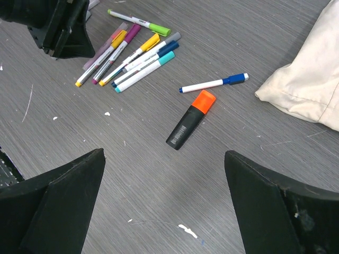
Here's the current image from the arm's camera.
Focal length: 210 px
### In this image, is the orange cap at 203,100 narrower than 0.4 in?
No.

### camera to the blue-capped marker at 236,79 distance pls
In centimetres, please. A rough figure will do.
33

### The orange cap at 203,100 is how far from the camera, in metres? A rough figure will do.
0.33

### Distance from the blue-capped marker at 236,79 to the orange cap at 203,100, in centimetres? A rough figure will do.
6

